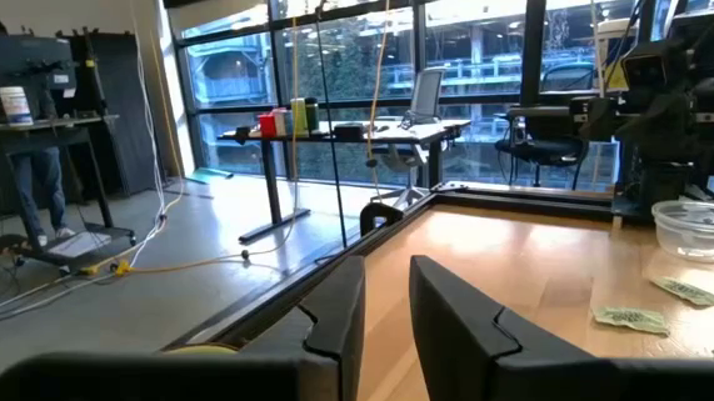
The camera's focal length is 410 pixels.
The distance from the camera to the point at (308, 178) is 3.7 m.
The distance from the camera to the point at (402, 11) is 3.0 m.
The distance from the camera to the point at (468, 190) is 0.8 m.
The distance from the camera to the point at (594, 155) is 2.5 m.
